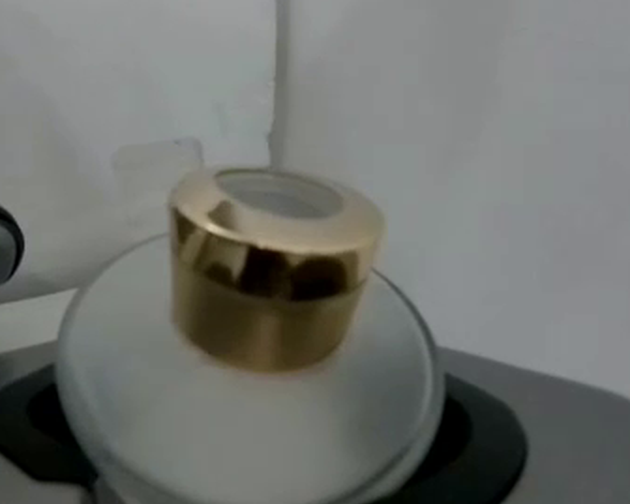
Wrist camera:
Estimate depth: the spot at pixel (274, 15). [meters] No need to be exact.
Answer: 0.14m.
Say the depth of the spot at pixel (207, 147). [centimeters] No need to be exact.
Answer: 16cm.
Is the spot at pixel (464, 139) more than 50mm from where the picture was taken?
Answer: Yes.
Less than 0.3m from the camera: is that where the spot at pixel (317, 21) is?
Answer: Yes.
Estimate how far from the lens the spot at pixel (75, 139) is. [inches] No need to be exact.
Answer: 4in.
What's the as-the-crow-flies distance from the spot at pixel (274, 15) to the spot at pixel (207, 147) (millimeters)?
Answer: 100mm.
